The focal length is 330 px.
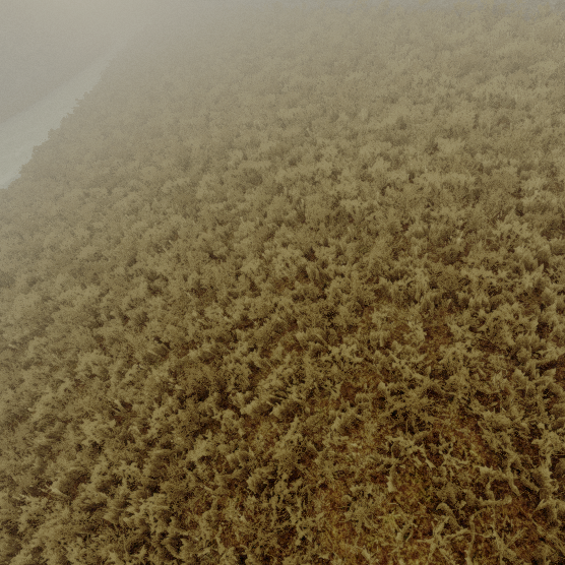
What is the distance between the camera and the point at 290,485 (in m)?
4.53

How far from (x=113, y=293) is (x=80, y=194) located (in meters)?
7.20

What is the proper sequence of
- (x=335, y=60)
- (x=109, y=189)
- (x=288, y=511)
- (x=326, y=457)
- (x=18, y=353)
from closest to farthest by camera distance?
(x=288, y=511) < (x=326, y=457) < (x=18, y=353) < (x=109, y=189) < (x=335, y=60)

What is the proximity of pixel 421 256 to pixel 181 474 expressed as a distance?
220 inches

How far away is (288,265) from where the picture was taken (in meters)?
7.33

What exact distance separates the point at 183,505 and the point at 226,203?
7.29 m

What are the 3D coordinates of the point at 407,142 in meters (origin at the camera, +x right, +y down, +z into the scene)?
(3.43, -3.82, 8.89)

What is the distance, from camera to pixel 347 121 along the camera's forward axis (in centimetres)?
1045

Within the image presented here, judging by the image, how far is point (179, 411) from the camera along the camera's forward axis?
5.38 meters

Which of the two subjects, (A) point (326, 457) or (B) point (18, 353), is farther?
(B) point (18, 353)

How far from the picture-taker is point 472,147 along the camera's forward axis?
7706mm

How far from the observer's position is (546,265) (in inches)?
214

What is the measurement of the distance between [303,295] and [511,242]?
3.91 m

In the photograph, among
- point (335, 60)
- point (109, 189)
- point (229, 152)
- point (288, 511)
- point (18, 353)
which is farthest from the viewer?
point (335, 60)

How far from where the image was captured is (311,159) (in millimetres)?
9242

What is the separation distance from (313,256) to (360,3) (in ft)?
58.0

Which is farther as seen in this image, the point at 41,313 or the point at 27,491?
the point at 41,313

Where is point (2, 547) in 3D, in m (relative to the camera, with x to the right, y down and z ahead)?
(-4.21, 3.98, 4.89)

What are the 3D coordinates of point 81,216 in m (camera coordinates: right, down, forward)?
(-7.28, -2.38, 11.81)

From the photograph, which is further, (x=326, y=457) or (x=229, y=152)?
(x=229, y=152)

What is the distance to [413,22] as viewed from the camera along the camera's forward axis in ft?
44.2

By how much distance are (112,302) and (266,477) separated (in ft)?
19.4
